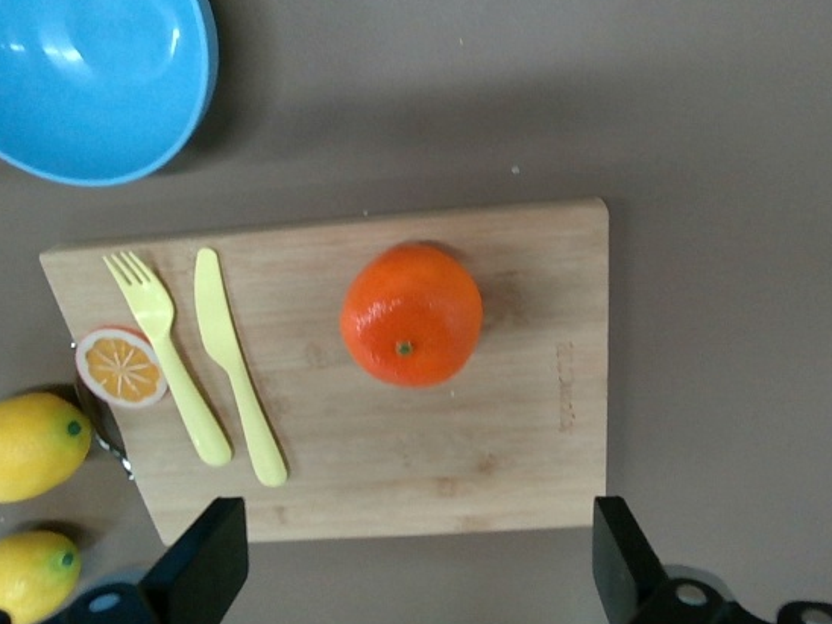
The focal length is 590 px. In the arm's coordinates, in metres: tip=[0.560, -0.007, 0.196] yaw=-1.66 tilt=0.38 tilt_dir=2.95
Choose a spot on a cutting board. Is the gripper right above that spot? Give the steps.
Cutting board: at (495, 448)
Where the gripper would land: (449, 272)
Gap right in the image: about 0.026 m
Gap up in the image: about -0.143 m
Image right, in the arm's axes = (cos(yaw), sin(yaw)) = (cos(-1.66), sin(-1.66)) = (-0.089, -0.996)
Image up, in the arm's axes = (-sin(yaw), cos(yaw)) = (0.996, -0.089)
Move = gap right * image right + gap up * image up = 0.026 * (-0.089, -0.996) + (-0.143) * (0.996, -0.089) = (-0.145, -0.013) m
New position = tip + move = (0.560, -0.007) + (-0.145, -0.013) = (0.415, -0.020) m
Length of the move = sqrt((-0.145)^2 + (-0.013)^2) = 0.146 m
Lined up (within 0.02 m)? 0.146 >= 0.02, so no
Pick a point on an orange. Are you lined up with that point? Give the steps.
Orange: at (412, 318)
Where the gripper would land: (449, 272)
Gap right in the image: about -0.018 m
Gap up in the image: about -0.015 m
Image right, in the arm's axes = (cos(yaw), sin(yaw)) = (cos(-1.66), sin(-1.66)) = (-0.089, -0.996)
Image up, in the arm's axes = (-sin(yaw), cos(yaw)) = (0.996, -0.089)
Move = gap right * image right + gap up * image up = -0.018 * (-0.089, -0.996) + (-0.015) * (0.996, -0.089) = (-0.013, 0.019) m
New position = tip + move = (0.560, -0.007) + (-0.013, 0.019) = (0.547, 0.012) m
Length of the move = sqrt((-0.013)^2 + 0.019^2) = 0.023 m
Lined up (within 0.02 m)? 0.023 >= 0.02, so no
